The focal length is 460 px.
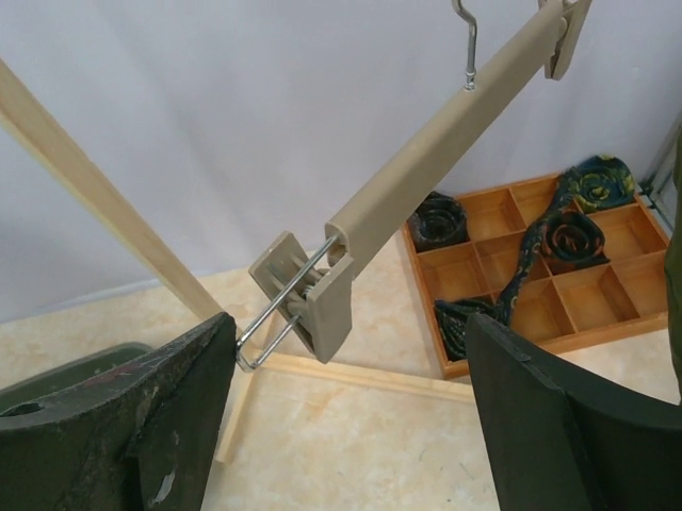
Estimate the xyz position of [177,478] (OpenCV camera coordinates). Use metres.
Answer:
(-0.036, 0.049, 0.101)

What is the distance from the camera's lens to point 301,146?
1.940ft

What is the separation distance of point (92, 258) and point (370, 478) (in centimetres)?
50.6

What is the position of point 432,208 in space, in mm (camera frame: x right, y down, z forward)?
(135, -70, 677)

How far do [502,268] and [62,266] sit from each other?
64.9 centimetres

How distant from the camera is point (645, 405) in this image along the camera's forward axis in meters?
0.073

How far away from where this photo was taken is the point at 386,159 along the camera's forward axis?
0.630m

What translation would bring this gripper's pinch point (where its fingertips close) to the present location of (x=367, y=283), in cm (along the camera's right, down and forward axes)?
(3.6, 2.2, 55.6)

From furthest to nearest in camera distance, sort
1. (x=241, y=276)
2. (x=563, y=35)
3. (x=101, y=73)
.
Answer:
(x=241, y=276) > (x=101, y=73) > (x=563, y=35)

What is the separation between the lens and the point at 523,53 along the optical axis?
246 millimetres

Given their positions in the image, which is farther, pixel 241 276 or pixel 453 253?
pixel 241 276

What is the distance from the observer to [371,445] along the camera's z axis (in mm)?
577

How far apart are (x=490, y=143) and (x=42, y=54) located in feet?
1.737

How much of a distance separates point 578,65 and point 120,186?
59.2 centimetres

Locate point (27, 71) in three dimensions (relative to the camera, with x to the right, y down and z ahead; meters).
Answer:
(-0.307, -0.180, 0.464)

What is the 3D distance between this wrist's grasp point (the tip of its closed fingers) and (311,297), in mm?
35

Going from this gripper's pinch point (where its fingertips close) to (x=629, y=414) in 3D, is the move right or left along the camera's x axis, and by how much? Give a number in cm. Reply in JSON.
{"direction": "right", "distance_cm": 4.0}

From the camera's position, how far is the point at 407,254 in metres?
0.720

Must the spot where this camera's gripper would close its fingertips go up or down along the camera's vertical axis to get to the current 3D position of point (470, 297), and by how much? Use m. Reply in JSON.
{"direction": "down", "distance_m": 0.034}

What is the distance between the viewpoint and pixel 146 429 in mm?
87

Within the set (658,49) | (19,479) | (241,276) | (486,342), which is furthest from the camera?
(241,276)

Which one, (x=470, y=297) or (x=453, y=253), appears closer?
(x=470, y=297)

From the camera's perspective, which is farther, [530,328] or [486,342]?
[530,328]

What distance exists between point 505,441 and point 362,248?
0.107 meters

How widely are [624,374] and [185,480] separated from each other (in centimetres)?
61.9

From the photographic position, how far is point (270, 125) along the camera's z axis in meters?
0.557

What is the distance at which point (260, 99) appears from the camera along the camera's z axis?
0.529 meters
